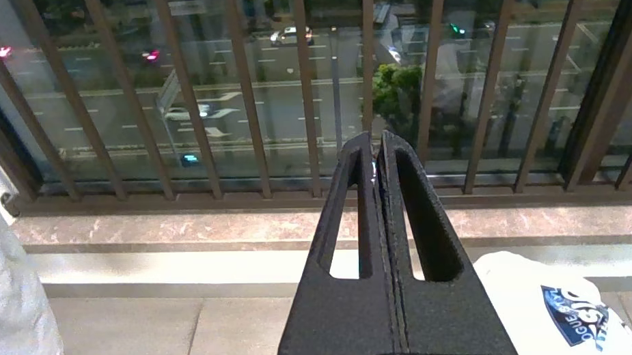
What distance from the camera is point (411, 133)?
1.030 metres

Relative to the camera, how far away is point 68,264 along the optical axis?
128.0cm

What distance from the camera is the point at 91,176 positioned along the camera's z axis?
121.4 cm

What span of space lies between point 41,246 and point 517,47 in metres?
1.258

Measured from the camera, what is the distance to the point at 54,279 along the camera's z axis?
133.9cm

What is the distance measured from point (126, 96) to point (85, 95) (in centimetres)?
11.3

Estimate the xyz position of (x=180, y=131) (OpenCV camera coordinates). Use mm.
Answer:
(-321, -111, 1067)

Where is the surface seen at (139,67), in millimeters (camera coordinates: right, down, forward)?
(-373, -235, 947)

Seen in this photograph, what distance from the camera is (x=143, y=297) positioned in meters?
1.359

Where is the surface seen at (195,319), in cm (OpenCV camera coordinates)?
(-34.5, 40.9, 130.3)

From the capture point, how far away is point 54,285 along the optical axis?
1.351 metres

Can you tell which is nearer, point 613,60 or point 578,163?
point 613,60

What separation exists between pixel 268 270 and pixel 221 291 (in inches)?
6.81

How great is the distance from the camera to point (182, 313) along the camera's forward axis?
1319mm

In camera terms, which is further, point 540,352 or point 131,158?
point 131,158

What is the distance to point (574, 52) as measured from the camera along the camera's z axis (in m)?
0.869

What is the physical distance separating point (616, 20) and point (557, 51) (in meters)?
0.116

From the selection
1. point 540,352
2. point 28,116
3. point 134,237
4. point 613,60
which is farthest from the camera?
point 134,237

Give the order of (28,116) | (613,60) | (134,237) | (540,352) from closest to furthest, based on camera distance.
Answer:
(540,352), (613,60), (28,116), (134,237)

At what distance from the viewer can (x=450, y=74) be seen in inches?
36.01

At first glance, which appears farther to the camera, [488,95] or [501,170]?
[501,170]

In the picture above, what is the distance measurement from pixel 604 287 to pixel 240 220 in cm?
104.3

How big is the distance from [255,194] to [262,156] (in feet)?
0.473
